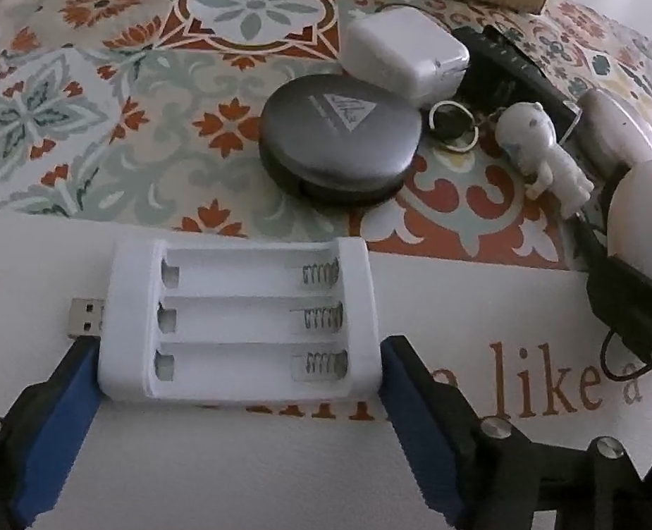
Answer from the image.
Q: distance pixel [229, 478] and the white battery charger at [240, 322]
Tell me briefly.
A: About 4.5 cm.
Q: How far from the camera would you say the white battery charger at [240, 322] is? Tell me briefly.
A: Looks like 12.0 cm.
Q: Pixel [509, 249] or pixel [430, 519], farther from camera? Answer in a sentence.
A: I think pixel [509, 249].
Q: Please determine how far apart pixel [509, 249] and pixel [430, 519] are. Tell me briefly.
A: Best guess: 9.9 cm.
